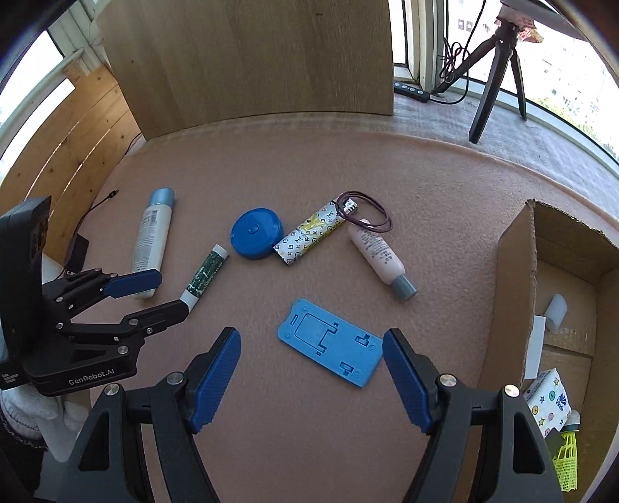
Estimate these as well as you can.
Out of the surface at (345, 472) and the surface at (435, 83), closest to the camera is the surface at (345, 472).
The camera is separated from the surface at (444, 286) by 16.9 cm.
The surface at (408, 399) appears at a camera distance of 7.6 cm.
